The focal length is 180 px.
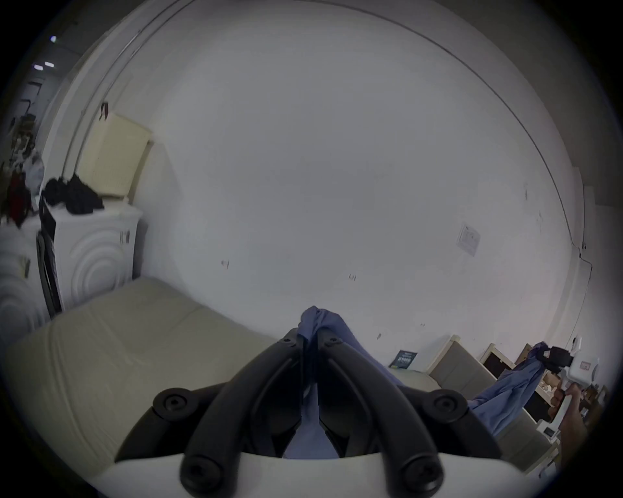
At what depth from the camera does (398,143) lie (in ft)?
2.634

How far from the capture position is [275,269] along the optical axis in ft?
3.036

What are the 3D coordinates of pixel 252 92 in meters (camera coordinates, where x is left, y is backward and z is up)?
(0.331, -0.755, 0.884)

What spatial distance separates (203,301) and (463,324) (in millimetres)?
1807

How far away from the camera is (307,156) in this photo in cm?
82.6

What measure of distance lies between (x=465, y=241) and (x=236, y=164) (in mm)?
1404

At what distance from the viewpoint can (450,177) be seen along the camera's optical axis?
82.4 cm

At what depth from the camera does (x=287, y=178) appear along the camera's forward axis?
0.846 meters

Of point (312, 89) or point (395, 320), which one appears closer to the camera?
point (312, 89)

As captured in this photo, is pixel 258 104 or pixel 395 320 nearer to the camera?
pixel 258 104

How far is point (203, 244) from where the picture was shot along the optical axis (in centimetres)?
90.9

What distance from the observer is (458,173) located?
81.6cm

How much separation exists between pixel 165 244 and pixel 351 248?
3.627 ft

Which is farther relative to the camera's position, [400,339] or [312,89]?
[400,339]

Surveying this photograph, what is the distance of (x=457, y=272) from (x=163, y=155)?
1.997 m

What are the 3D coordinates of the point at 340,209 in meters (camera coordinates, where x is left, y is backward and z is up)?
(-0.141, -0.870, 0.194)

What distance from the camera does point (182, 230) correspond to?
0.896m

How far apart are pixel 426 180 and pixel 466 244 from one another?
0.494 metres

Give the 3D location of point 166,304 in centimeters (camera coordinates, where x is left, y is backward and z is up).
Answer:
(66.5, -65.3, -25.3)

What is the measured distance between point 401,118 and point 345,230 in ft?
2.382

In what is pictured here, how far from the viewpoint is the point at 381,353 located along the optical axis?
1028 millimetres
